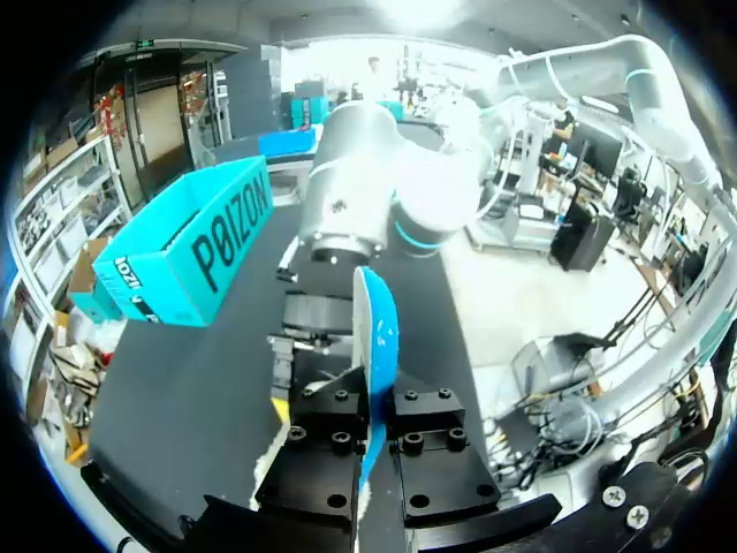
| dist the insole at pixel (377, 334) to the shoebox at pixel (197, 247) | 34.5 centimeters. |
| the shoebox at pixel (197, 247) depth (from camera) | 29.6 centimeters. |
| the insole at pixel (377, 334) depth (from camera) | 9.4 centimeters. |
